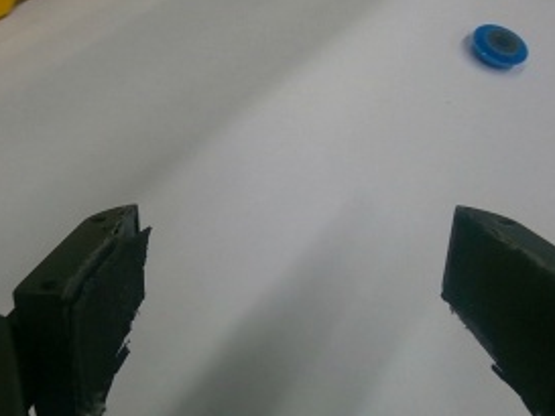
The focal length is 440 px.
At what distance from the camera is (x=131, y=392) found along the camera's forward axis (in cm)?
13.5

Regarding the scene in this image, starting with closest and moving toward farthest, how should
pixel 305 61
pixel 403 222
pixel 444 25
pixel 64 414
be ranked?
1. pixel 64 414
2. pixel 403 222
3. pixel 305 61
4. pixel 444 25

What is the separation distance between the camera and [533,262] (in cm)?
7.6

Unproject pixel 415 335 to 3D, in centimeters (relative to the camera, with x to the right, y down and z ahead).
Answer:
(4.9, 4.5, 15.9)

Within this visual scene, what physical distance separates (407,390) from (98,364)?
0.366ft

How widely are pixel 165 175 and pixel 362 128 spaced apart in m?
0.091

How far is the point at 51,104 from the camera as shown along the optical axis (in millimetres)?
182

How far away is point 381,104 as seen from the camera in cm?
21.0

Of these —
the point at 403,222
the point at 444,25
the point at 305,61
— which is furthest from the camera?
the point at 444,25

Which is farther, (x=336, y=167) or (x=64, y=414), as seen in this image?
(x=336, y=167)

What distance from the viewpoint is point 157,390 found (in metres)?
0.137

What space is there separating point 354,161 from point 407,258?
4.7 cm

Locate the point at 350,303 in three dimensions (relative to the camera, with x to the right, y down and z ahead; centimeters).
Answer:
(2.6, 3.4, 16.1)

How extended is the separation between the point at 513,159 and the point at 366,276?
97 mm

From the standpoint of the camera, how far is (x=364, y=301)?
0.162 metres

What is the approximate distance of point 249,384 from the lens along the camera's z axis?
0.142 meters

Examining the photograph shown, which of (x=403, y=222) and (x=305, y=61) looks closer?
(x=403, y=222)

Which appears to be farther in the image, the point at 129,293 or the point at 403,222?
the point at 403,222

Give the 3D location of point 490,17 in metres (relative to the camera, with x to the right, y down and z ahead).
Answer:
(0.122, -0.110, 0.256)

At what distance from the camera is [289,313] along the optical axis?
155 mm

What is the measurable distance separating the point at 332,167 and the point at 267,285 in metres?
0.060

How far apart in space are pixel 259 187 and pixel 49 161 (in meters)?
0.084

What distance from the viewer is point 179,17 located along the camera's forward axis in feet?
0.718
